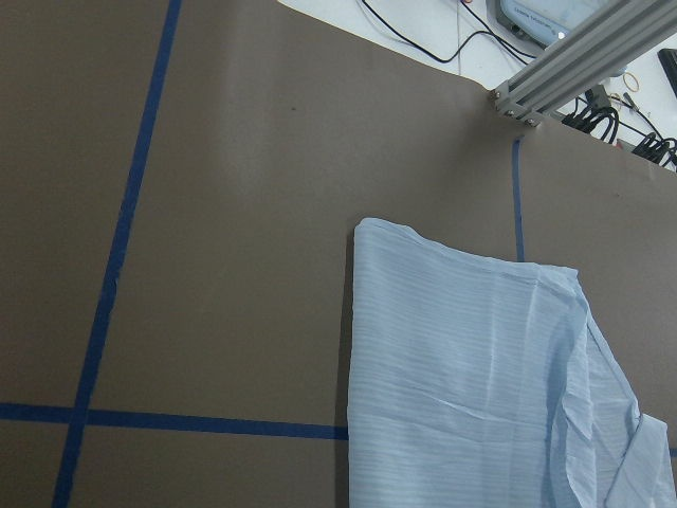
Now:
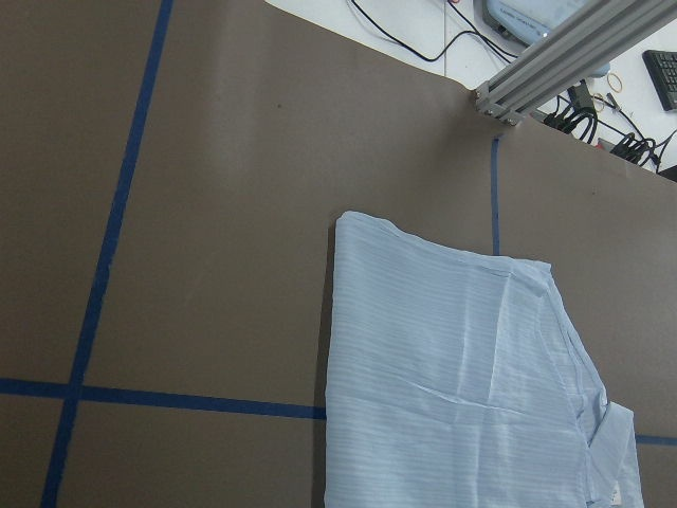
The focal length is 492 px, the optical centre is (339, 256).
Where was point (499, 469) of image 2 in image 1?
[531, 489]
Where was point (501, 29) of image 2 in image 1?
[516, 28]
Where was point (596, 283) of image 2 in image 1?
[623, 289]
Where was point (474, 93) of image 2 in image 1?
[493, 93]
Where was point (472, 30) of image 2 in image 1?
[486, 30]
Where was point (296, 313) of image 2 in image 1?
[315, 327]
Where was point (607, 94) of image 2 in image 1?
[624, 94]
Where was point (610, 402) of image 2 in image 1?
[643, 414]
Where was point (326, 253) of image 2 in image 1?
[344, 262]
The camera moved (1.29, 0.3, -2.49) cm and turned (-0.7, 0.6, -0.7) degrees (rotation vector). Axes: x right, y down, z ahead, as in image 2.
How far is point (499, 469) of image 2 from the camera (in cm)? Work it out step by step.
In image 1: (531, 489)
Lens distortion: small
Without the rotation = (531, 489) rotated by (0.7, -0.6, 0.7) degrees = (521, 483)
Disparity in x = 521 - 499 = 22 px
Pixels from centre = 521 - 339 = 182 px
Depth = (focal length * move right - pixels from centre * move ahead) / disparity = (492 * 1.29 - 182 * (-2.49)) / 22 = (634.68 - (-453.18)) / 22 = 1087.86 / 22 = 49.4 cm
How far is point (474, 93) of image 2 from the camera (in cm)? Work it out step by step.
In image 1: (493, 93)
Lens distortion: small
Without the rotation = (493, 93) rotated by (0.7, -0.6, 0.7) degrees = (490, 89)
Disparity in x = 490 - 474 = 16 px
Pixels from centre = 490 - 339 = 151 px
Depth = (focal length * move right - pixels from centre * move ahead) / disparity = (492 * 1.29 - 151 * (-2.49)) / 16 = (634.68 - (-375.99)) / 16 = 1010.67 / 16 = 63.2 cm
